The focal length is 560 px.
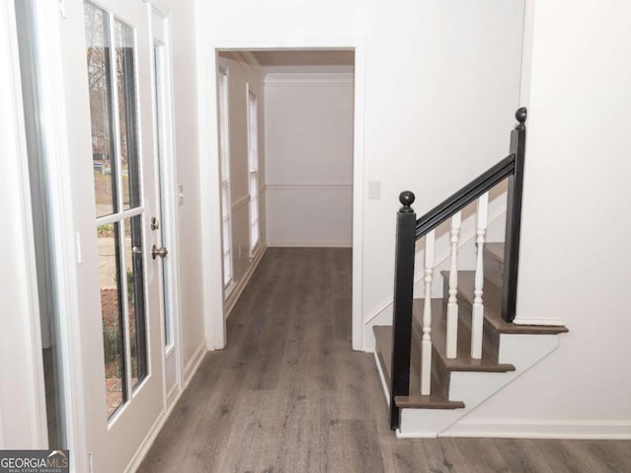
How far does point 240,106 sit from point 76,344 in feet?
13.9

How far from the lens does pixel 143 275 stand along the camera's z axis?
2.55 meters

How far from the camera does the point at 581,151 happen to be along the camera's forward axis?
2493mm

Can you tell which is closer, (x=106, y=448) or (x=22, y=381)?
(x=22, y=381)

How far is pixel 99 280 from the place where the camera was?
2.07m

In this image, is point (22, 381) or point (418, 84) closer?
point (22, 381)

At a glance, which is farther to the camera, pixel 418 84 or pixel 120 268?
pixel 418 84

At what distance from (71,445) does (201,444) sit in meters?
0.89

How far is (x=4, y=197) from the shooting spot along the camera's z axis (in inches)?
57.4

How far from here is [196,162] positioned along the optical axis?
3.58 meters

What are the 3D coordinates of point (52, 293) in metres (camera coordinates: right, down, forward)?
(-0.83, 0.18, 1.77)

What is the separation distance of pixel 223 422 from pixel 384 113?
212 cm

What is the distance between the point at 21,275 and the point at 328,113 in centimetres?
648

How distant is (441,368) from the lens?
2.82 meters

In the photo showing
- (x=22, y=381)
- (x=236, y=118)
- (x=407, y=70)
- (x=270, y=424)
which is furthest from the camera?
(x=236, y=118)

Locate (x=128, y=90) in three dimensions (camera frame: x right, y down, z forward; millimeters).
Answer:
(-787, -616, 2362)

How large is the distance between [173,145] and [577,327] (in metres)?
2.21

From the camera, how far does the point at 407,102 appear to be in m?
3.62

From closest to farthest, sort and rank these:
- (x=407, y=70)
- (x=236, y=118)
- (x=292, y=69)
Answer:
(x=407, y=70) < (x=236, y=118) < (x=292, y=69)

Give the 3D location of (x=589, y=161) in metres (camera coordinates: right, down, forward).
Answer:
(1.22, -0.34, 2.50)

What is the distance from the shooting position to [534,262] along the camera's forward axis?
258 centimetres

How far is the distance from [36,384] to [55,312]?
0.27 m

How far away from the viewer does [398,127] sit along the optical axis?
3.65m
